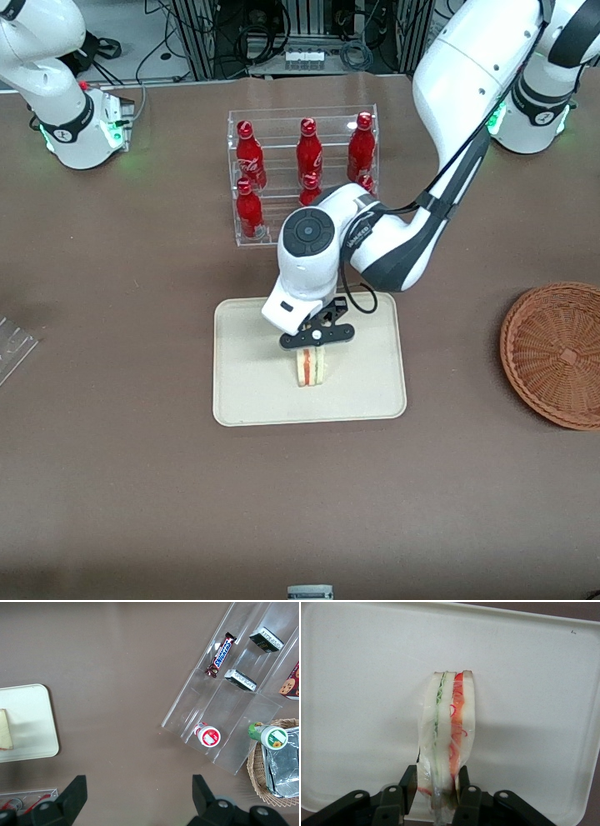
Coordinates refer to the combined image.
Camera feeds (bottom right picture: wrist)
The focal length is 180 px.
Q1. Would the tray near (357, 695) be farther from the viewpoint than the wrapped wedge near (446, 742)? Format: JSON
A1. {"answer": true}

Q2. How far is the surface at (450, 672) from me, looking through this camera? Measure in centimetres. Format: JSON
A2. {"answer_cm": 21.0}

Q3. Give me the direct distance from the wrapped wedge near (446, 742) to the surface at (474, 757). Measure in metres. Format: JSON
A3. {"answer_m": 0.094}

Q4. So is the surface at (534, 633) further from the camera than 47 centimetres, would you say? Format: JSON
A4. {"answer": false}

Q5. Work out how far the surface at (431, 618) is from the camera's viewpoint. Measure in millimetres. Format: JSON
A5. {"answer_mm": 211}

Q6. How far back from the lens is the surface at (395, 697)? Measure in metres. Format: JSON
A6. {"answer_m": 0.222}

